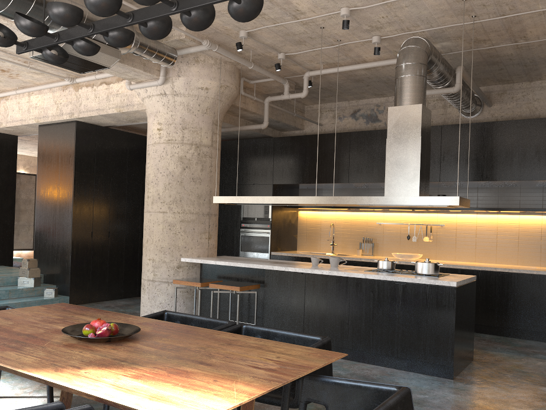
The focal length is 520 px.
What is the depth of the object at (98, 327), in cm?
299.5
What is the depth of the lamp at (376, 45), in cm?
643.2
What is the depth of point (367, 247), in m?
9.343
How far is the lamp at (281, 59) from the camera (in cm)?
720.3
